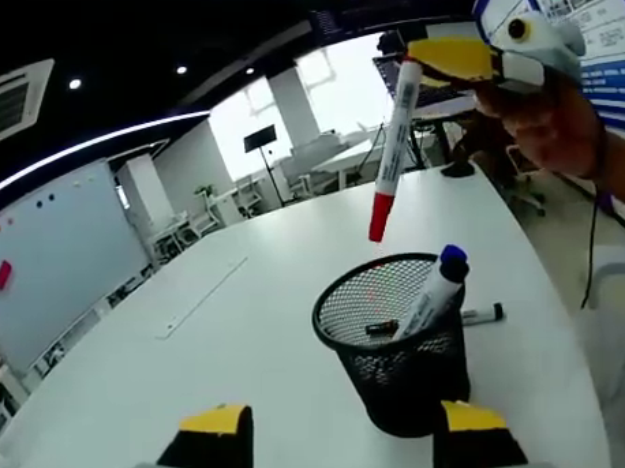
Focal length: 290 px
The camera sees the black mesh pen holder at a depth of 14.6 cm.
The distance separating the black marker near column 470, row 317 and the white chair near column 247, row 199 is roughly 519.3 cm.
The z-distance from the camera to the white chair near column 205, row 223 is 386.0 cm.
